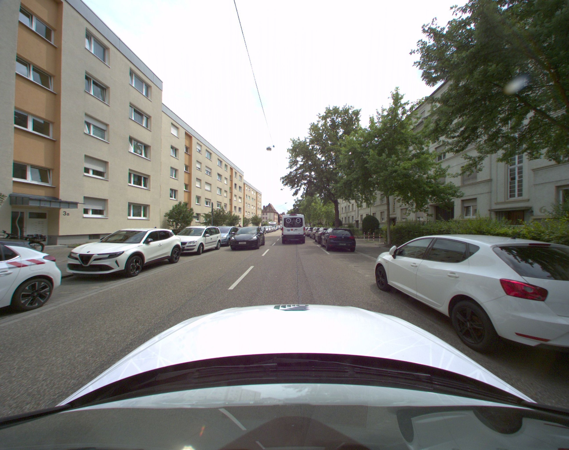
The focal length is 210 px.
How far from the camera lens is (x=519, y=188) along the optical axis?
49.1ft

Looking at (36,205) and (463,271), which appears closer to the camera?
(463,271)

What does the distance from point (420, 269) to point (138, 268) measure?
27.0ft

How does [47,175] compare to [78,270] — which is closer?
[78,270]

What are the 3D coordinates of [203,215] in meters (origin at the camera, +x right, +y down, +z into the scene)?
(-14.38, -1.45, 35.86)

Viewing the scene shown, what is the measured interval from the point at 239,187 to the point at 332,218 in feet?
89.8

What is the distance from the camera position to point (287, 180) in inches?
1252

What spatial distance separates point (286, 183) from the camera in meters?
31.4

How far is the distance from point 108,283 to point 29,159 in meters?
11.6

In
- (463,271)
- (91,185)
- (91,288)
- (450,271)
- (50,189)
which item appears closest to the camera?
(463,271)

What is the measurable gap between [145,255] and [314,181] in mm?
28678

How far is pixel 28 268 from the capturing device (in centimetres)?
425

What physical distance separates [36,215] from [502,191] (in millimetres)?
31542

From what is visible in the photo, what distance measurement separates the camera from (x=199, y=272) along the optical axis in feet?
24.5

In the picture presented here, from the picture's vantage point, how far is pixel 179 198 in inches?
1143

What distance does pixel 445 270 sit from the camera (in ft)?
10.6

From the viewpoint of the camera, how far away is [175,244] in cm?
947

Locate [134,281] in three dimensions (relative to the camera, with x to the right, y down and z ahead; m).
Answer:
(-4.70, 1.74, 6.49)

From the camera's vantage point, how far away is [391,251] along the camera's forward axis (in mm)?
4742

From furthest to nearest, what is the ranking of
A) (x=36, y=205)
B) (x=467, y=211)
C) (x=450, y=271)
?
1. (x=467, y=211)
2. (x=36, y=205)
3. (x=450, y=271)

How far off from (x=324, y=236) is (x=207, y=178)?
29948mm

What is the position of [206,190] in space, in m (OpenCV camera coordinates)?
(-14.27, -5.69, 37.01)

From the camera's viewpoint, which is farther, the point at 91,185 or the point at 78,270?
the point at 91,185
